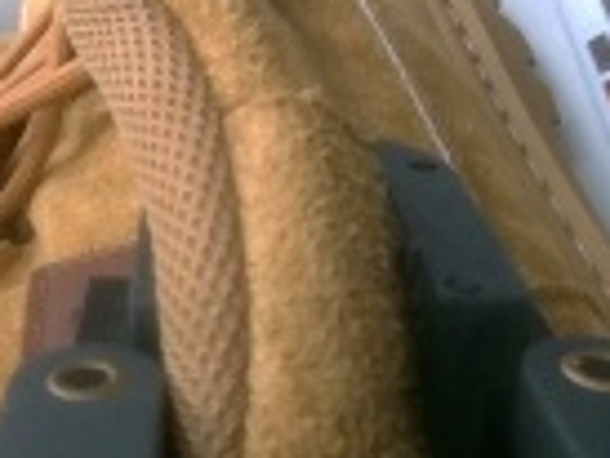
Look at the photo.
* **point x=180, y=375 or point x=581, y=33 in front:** point x=180, y=375
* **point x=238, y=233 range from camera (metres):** 0.077
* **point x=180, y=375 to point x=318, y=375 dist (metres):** 0.010
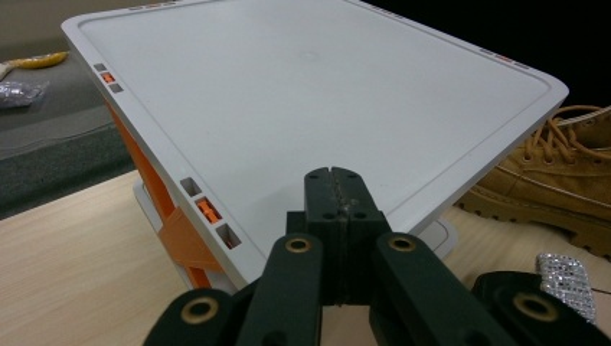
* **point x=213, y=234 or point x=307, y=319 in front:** point x=307, y=319
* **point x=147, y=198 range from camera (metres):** 0.311
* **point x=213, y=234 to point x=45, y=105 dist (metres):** 1.833
